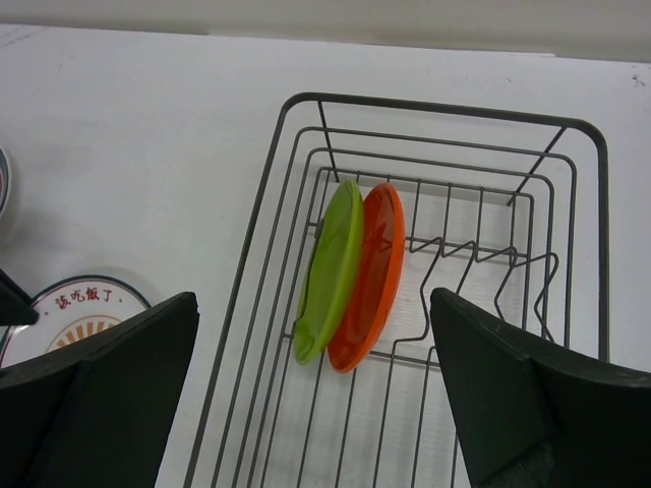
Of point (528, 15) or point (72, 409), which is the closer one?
point (72, 409)

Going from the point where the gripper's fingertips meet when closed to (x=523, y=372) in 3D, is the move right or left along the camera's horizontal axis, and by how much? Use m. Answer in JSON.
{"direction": "right", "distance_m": 0.043}

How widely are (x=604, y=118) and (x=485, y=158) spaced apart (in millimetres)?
132

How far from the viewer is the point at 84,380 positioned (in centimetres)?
8.1

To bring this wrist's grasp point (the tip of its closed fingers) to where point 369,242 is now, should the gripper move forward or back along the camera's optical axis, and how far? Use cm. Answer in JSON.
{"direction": "forward", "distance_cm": 13.1}

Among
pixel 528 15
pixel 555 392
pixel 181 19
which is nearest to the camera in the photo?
pixel 555 392

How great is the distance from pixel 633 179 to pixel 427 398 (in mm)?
296

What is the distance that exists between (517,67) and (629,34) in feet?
0.355

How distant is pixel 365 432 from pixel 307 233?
195 millimetres

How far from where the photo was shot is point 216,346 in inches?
15.32

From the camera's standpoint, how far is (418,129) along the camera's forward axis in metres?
0.435

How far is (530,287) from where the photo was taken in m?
0.373

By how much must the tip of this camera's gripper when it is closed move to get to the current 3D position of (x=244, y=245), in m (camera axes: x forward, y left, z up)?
(0.146, 0.056, 0.020)

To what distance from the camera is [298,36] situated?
0.492 meters

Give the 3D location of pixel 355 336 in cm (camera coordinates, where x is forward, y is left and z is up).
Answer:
(26.9, -1.9, -6.0)

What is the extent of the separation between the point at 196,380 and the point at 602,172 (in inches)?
15.04

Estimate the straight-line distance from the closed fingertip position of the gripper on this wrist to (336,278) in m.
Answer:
0.115

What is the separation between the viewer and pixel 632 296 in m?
0.361

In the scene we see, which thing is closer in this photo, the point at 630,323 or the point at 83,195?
the point at 630,323

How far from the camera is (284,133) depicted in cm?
45.2

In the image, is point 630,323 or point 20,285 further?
point 20,285

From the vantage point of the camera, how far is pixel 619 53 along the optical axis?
17.18 inches

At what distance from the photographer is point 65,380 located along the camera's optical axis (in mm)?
75

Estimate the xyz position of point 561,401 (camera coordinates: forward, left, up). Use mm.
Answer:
(65, -38, -25)

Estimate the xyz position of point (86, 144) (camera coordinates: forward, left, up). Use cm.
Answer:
(47.7, 28.8, 12.2)

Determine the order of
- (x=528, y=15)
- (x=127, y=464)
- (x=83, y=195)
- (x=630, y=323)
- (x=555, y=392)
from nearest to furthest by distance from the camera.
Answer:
(x=555, y=392), (x=127, y=464), (x=630, y=323), (x=528, y=15), (x=83, y=195)

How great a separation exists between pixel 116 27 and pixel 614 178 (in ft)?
2.049
